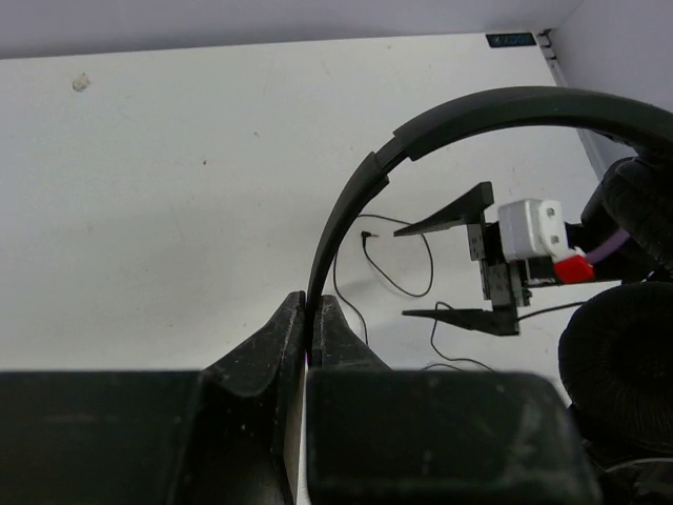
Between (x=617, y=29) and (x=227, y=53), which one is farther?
(x=617, y=29)

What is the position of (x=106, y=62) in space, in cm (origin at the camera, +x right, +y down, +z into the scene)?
(-34.0, -29.7, 62.5)

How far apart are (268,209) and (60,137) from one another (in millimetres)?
311

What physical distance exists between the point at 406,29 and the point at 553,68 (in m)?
0.32

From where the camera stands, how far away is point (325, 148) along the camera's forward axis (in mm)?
654

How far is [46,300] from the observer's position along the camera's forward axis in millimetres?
520

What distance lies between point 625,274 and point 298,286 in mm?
381

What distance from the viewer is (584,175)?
73.9 cm

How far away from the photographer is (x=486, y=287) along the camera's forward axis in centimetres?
40.6

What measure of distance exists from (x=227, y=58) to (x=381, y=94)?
261 millimetres

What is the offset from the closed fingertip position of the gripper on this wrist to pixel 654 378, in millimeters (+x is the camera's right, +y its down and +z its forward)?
(134, 31, 12)

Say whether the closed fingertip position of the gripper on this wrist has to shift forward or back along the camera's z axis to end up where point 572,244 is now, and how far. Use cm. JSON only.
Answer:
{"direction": "forward", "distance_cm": 21.2}

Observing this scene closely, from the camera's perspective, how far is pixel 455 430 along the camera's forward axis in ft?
0.10

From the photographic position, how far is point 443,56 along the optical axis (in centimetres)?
75.4

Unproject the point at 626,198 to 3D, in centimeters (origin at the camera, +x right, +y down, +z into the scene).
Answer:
(9.3, -1.8, 12.8)

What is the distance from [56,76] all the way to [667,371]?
76.4 cm

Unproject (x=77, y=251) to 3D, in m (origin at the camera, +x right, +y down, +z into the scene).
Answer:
(-0.333, -0.006, 0.543)

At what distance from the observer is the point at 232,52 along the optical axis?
0.67 m

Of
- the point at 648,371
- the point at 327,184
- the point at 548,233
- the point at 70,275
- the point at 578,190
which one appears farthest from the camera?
the point at 578,190

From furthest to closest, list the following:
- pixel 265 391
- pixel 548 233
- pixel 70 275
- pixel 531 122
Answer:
pixel 70 275, pixel 548 233, pixel 531 122, pixel 265 391

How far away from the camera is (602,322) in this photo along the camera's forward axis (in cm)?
17.9

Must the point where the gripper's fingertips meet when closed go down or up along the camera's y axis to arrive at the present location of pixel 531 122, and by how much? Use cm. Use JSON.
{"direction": "up", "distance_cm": 5.1}

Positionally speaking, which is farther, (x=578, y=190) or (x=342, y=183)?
(x=578, y=190)

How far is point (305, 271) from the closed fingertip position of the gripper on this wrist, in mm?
444

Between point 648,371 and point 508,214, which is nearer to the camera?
point 648,371

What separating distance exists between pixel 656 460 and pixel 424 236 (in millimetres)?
503

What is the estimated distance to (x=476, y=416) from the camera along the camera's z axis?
0.03 metres
